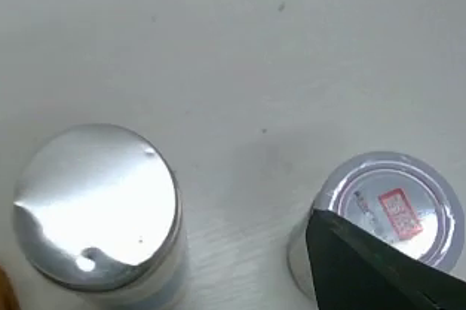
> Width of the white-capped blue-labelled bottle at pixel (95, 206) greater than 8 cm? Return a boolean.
false
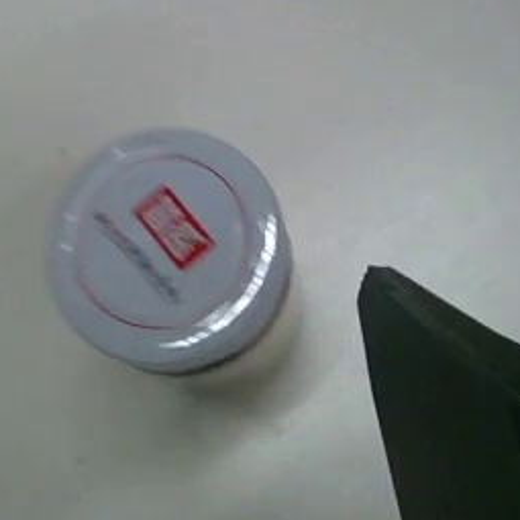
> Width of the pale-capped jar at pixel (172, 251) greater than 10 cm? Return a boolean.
false
